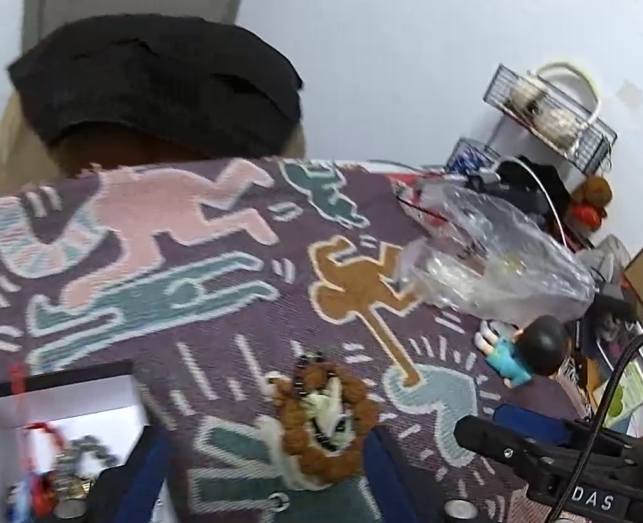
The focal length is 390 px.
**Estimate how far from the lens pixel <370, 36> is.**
The depth is 104.6 cm.

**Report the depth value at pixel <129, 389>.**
Maybe 21.0 cm.

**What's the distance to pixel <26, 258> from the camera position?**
Roughly 28.2 cm from the viewpoint.

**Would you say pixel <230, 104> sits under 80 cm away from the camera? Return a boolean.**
True

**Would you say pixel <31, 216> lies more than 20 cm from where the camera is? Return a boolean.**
True

